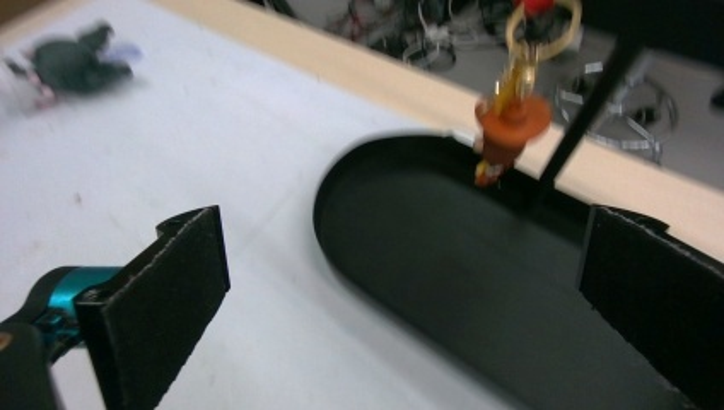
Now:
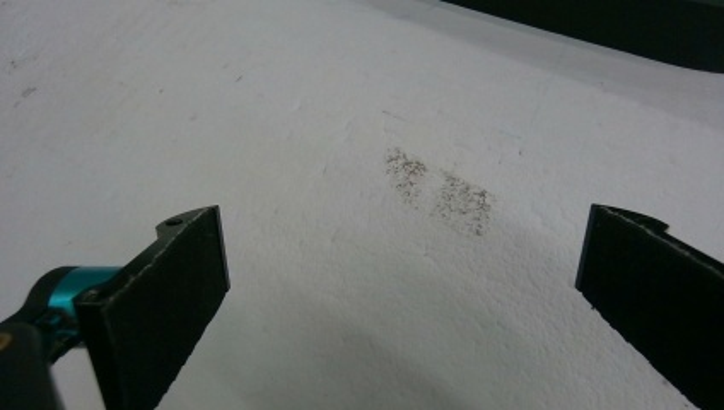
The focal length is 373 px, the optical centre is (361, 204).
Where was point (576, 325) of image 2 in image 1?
out of view
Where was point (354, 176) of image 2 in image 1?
out of view
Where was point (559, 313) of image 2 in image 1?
out of view
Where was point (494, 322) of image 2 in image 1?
out of view
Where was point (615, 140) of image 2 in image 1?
out of view
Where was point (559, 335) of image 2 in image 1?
out of view
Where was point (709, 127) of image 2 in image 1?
out of view
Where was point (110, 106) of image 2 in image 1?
hidden
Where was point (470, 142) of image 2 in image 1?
out of view
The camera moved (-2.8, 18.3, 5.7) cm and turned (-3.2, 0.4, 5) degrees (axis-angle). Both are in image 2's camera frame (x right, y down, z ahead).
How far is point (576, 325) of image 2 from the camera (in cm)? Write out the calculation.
Same point in image 1: out of view, so can't triangulate
Depth ~ 12.9 cm
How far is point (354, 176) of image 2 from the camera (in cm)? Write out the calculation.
Same point in image 1: out of view, so can't triangulate
Depth ~ 16.6 cm
